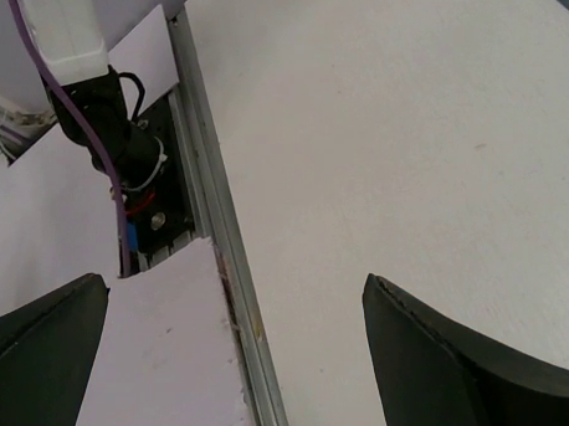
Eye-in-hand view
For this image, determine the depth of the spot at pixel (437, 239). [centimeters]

approx. 33.5 cm

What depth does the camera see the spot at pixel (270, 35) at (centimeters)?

approx. 53.6 cm

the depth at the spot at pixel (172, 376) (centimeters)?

approx. 40.9 cm

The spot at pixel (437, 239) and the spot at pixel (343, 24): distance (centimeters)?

approx. 24.9 cm

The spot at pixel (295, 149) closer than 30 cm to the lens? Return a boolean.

false

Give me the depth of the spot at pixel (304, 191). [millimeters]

approx. 417 mm

